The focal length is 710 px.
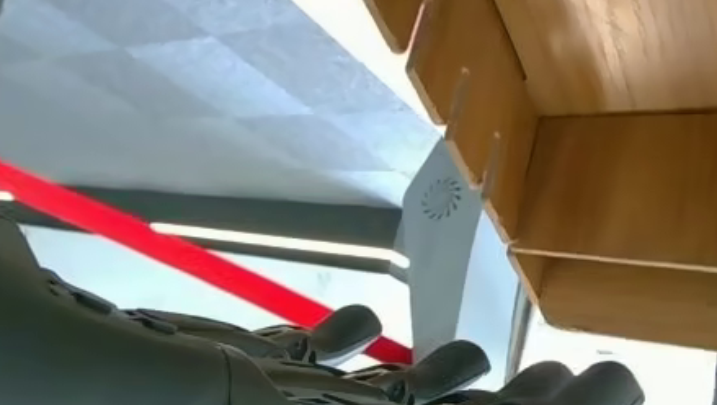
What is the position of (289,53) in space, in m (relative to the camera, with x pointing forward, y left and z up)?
(2.221, 0.203, 0.463)

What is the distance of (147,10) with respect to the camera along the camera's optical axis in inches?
88.65

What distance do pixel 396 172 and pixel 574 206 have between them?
2855mm

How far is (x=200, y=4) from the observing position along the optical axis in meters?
2.10

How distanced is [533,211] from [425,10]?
0.07m

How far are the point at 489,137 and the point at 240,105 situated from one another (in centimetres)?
263.6

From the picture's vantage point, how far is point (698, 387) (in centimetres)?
316.8

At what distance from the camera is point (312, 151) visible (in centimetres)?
305.8

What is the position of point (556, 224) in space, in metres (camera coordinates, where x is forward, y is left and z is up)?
(0.217, -0.063, -0.007)

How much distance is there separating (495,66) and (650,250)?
0.244 ft

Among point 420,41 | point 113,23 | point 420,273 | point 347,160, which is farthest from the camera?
point 347,160

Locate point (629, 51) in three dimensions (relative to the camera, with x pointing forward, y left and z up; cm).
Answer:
(20.1, -8.1, 4.5)

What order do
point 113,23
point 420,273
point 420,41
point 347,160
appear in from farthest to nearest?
point 347,160 > point 113,23 > point 420,273 > point 420,41

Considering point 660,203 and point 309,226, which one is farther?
point 309,226

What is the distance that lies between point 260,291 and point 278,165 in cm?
237.2

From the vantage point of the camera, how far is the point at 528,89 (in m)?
0.23

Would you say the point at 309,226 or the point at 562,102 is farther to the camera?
the point at 309,226

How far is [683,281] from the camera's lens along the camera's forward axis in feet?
0.68

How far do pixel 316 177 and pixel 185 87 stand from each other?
0.87 metres

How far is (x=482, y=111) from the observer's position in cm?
21.4

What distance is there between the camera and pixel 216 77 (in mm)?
2595

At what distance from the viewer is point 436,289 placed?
1.31m

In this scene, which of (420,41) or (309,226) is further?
(309,226)
